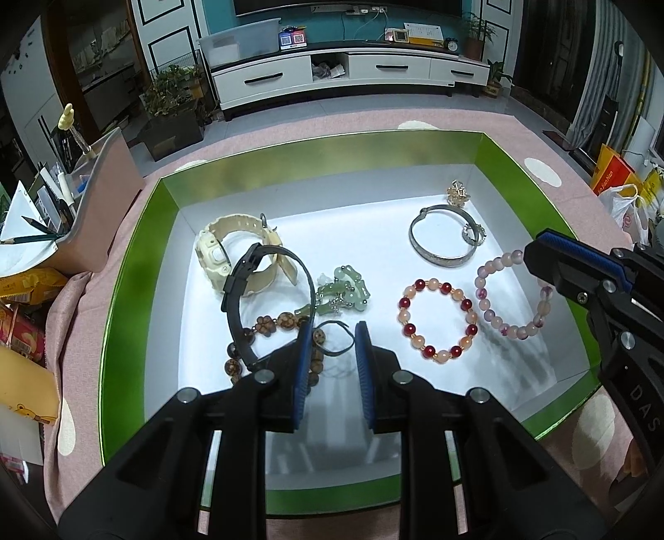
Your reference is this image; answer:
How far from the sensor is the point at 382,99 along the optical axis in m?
1.428

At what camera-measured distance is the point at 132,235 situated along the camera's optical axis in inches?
4.97

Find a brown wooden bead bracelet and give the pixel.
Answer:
[274,326]

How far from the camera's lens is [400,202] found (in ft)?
0.728

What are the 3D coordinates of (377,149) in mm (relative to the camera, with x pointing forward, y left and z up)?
(180, -35, 87)

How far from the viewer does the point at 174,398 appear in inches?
2.39

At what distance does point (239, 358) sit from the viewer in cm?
14.9

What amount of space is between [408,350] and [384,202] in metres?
0.132

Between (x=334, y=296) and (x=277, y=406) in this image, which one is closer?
(x=277, y=406)

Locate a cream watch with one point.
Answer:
(230, 258)

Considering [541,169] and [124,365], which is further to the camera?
[541,169]

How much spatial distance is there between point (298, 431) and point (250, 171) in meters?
0.180

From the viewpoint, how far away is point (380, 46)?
3.834 feet

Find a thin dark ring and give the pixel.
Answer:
(337, 339)

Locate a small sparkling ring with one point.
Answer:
(469, 233)

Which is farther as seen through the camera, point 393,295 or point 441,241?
point 441,241

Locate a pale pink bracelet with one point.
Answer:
(513, 295)

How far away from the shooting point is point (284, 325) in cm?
16.1

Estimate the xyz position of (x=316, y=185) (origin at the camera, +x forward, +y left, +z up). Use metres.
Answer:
(0.199, 0.012, 0.063)

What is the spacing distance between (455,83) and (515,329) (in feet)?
7.345

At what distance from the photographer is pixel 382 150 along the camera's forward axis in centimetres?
18.1

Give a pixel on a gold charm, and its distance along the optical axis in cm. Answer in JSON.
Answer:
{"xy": [457, 193], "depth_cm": 20.8}

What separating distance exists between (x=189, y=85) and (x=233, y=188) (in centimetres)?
170.6
